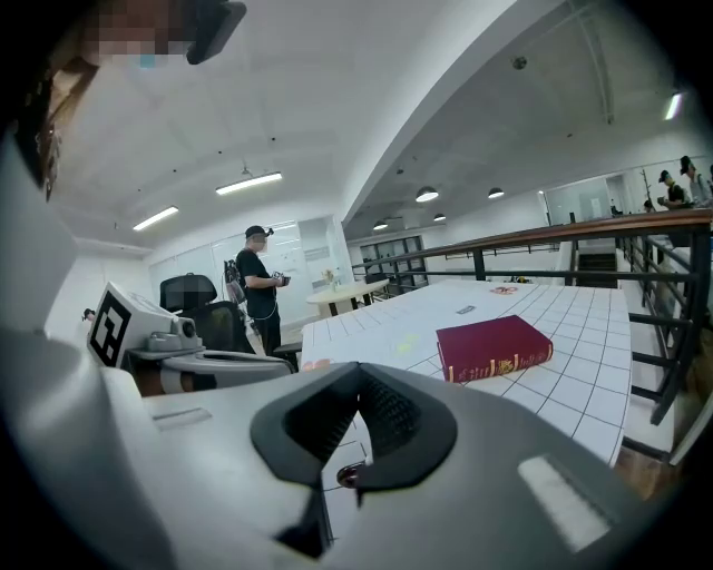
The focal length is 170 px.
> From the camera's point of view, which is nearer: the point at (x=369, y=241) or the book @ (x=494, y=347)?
It's the book @ (x=494, y=347).
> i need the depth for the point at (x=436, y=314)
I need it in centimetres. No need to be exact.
The depth is 60 cm.
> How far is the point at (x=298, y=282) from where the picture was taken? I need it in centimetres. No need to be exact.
382 cm from the camera.
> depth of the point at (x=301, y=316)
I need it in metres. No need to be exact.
Maybe 3.91 m.
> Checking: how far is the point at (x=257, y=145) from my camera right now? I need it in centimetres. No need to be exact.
The point at (x=257, y=145) sits about 228 cm away.
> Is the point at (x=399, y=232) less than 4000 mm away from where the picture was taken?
No
